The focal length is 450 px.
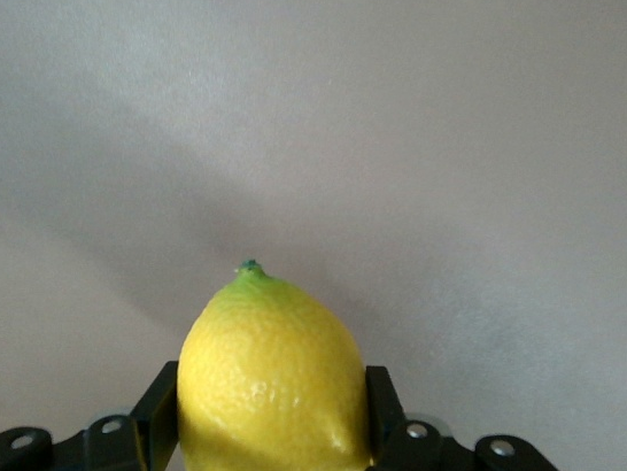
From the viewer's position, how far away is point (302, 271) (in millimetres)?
246

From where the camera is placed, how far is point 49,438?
0.109m

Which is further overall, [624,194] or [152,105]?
[624,194]

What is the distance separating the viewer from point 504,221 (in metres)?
0.251

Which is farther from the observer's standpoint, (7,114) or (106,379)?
(106,379)

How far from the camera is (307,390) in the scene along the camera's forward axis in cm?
12.5

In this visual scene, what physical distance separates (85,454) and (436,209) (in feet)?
0.653

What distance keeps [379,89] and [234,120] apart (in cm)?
7.8

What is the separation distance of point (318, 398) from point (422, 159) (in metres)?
0.157

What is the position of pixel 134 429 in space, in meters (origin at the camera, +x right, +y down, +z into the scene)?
(-0.047, 0.051, 0.115)

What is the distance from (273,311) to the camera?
13.9 cm

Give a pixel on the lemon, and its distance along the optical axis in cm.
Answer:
(269, 390), 12.2 cm

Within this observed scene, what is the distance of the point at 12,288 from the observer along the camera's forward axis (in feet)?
0.768

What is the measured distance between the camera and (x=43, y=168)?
0.744 ft

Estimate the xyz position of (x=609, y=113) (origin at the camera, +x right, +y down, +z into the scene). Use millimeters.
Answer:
(164, -68, 247)

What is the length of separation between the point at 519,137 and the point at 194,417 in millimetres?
217

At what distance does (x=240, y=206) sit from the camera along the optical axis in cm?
23.8
